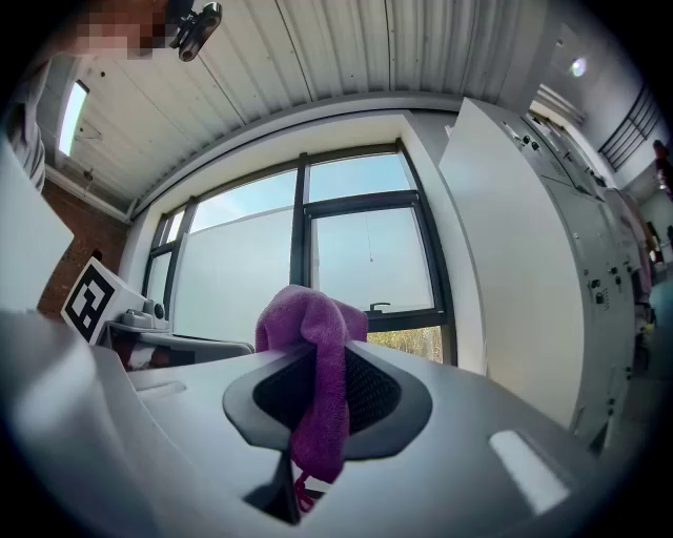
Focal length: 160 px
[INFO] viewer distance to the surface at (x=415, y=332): 92 cm
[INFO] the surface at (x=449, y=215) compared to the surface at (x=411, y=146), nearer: the surface at (x=449, y=215)
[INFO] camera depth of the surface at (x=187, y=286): 132 cm
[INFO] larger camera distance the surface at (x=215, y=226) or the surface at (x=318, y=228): the surface at (x=215, y=226)
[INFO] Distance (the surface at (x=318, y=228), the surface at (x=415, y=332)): 101 cm
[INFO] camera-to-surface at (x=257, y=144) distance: 124 cm
